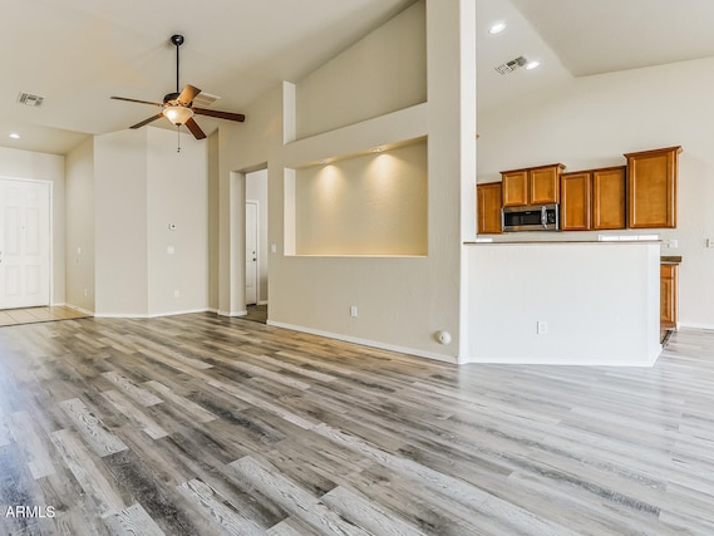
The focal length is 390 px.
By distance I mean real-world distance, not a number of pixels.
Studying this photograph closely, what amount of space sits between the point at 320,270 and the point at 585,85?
5.03 meters

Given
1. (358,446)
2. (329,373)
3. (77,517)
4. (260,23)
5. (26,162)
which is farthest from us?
(26,162)

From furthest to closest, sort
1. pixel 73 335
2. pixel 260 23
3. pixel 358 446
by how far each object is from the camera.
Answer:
pixel 73 335
pixel 260 23
pixel 358 446

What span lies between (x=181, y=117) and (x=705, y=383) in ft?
18.4

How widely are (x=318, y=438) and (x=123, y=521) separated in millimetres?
986

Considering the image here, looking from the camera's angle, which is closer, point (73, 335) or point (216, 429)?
point (216, 429)

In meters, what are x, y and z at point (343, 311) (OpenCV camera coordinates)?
(-0.17, 0.55, 4.87)

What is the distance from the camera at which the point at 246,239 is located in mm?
7654

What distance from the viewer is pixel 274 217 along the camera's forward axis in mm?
5858

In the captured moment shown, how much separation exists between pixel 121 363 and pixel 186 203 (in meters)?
4.03

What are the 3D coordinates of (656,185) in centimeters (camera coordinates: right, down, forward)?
(417, -115, 528)

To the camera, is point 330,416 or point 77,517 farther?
point 330,416

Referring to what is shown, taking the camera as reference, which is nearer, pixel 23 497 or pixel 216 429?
pixel 23 497

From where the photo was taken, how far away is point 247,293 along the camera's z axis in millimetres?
8154

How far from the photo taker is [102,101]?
552 centimetres

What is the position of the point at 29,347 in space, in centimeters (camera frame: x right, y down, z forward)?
(-376, 91, 458)

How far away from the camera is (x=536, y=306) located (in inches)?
146

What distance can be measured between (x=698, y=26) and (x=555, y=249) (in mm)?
3491

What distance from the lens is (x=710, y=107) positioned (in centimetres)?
511

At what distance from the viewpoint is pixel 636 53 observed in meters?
5.16

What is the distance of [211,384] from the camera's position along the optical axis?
3241 millimetres

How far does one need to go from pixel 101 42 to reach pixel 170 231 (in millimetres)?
3324

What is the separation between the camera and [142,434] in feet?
7.70
